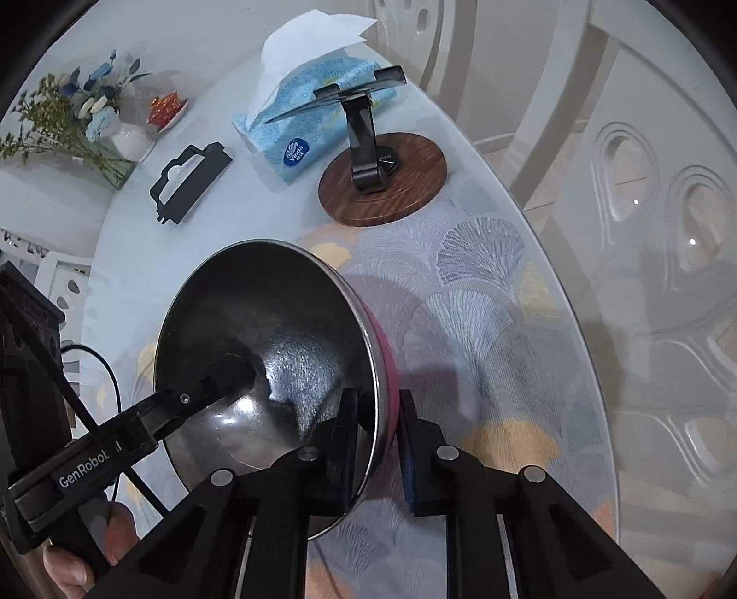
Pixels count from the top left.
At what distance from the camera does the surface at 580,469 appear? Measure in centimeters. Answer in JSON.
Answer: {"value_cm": 9.5}
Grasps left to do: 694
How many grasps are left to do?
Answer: 694 grasps
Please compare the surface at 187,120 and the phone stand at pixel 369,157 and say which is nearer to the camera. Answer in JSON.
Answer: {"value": "phone stand at pixel 369,157"}
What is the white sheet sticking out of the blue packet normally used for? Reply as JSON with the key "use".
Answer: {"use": "wiping or cleaning"}
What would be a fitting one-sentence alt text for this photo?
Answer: A black gripper holds the rim of a shiny metal bowl over a table with a leaf-patterned cover.
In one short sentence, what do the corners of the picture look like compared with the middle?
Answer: The corners are dark, while the middle is brighter.
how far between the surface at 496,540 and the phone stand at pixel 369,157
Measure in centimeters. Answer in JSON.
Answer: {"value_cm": 18.6}
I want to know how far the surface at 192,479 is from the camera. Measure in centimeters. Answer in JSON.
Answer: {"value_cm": 10.1}
